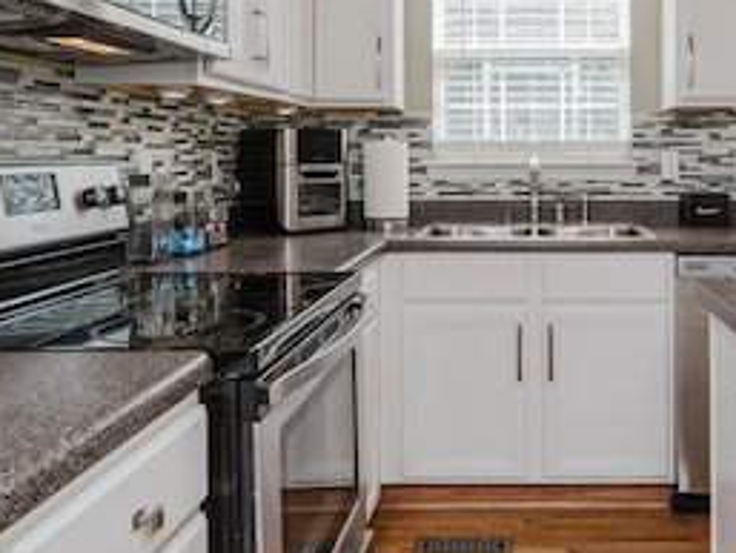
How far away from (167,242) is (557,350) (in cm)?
126

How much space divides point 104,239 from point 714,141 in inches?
91.0

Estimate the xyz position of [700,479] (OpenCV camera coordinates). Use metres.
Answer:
(1.09, 0.67, 2.81)

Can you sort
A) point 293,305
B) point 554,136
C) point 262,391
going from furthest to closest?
point 554,136 > point 293,305 > point 262,391

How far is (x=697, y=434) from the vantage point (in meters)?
2.80

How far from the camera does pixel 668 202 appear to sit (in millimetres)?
3337

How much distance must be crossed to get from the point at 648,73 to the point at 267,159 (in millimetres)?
1513

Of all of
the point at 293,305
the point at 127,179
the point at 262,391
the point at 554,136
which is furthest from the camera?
the point at 554,136

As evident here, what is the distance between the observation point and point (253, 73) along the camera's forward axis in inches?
100

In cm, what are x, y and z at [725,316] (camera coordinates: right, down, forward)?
(60, 7, 142)

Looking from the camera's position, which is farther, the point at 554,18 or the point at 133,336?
the point at 554,18

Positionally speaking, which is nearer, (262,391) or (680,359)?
(262,391)

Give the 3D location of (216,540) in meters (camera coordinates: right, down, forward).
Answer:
(-0.21, 0.37, 1.37)

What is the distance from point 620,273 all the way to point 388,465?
1.00 meters

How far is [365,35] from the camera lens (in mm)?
3179

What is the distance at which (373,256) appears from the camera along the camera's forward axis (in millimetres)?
2768

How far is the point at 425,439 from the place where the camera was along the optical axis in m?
3.01

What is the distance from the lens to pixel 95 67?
2190 millimetres

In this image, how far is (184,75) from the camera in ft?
7.07

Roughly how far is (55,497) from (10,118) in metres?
1.25

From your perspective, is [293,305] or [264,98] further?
[264,98]

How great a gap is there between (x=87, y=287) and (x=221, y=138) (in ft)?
4.42

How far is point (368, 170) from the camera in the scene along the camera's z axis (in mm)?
3295
